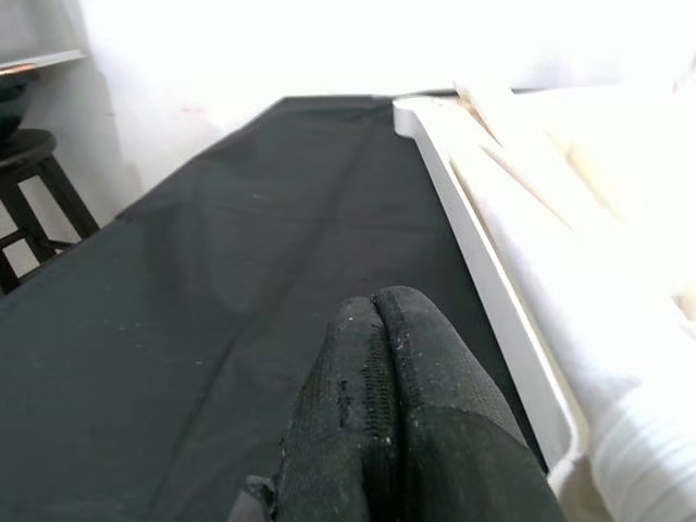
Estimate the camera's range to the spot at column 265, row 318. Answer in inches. I'd say 10.7 inches.
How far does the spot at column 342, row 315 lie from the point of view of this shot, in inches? Its depth is about 3.4 inches.
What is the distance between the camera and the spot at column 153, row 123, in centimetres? The camera is 96.5 centimetres from the spot at column 153, row 123.
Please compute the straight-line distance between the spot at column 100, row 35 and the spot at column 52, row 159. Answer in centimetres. ~25.5 centimetres
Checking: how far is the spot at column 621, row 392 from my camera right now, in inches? The depth is 5.6 inches.
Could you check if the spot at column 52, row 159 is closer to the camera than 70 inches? Yes
